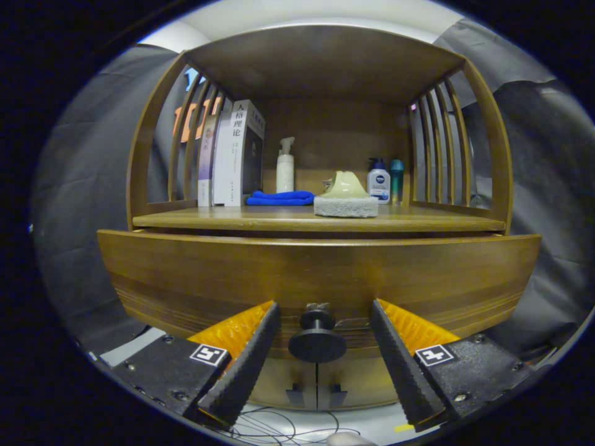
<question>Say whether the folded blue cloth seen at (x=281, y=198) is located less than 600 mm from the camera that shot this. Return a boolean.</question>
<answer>true</answer>
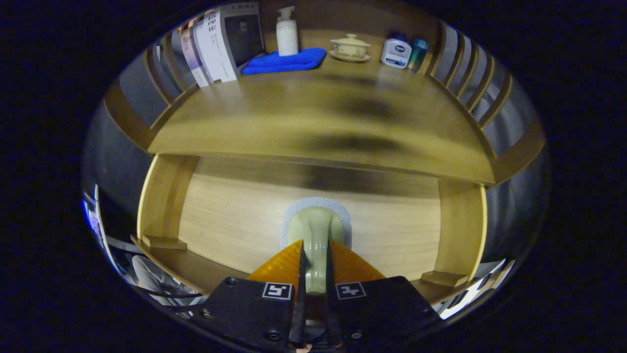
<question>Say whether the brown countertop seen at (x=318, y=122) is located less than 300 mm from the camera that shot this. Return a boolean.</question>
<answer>true</answer>
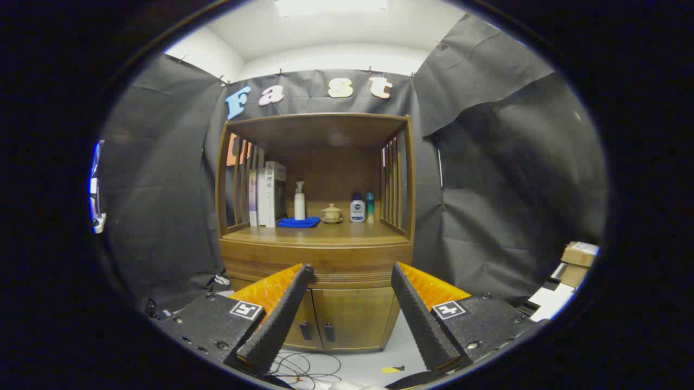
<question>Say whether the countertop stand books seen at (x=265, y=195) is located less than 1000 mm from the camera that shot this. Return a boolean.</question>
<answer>true</answer>
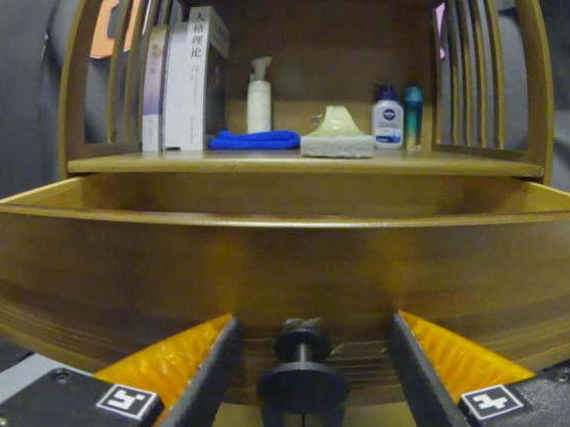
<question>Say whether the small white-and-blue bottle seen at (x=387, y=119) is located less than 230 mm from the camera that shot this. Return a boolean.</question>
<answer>false</answer>
